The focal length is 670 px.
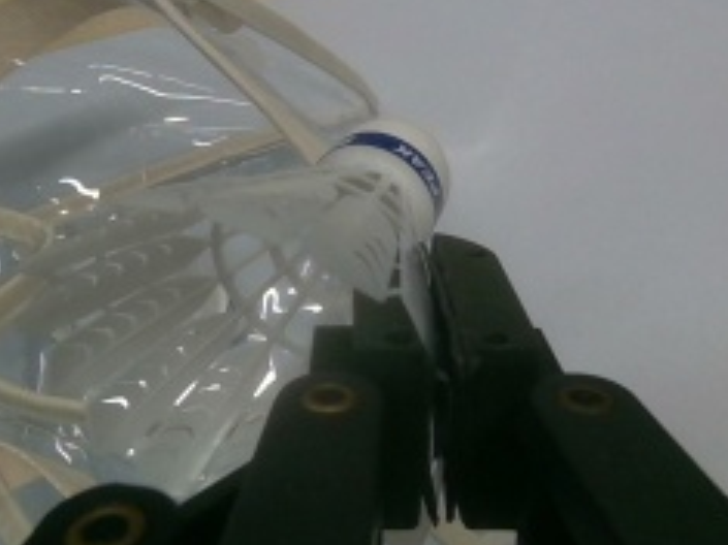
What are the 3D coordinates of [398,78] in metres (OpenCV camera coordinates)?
(0.020, -0.117, 0.403)

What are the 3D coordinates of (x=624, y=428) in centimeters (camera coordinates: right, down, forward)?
(2.6, 1.6, 6.9)

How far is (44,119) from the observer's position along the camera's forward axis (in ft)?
1.214

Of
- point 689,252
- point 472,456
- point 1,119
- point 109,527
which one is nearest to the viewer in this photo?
point 109,527

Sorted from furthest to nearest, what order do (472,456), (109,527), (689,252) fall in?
(689,252)
(472,456)
(109,527)

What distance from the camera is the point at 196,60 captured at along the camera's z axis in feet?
1.274

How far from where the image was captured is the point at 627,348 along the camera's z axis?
38.0 cm

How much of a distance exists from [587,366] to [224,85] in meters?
0.260

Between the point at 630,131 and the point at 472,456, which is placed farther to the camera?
the point at 630,131

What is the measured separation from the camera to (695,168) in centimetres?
41.5

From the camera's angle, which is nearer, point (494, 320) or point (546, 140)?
point (494, 320)

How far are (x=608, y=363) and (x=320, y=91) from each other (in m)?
0.223

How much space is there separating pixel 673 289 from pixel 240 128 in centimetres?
26.7

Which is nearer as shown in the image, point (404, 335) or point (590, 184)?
point (404, 335)

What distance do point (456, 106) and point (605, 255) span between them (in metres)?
0.124

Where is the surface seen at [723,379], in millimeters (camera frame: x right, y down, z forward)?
(203, 60, 383)

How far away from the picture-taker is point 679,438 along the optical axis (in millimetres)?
371

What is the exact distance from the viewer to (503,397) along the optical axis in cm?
8.0

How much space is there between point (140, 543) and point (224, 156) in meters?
0.333

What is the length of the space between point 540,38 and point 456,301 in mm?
378

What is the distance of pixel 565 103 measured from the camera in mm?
414

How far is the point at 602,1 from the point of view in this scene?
43.7 centimetres

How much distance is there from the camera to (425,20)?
41.5cm
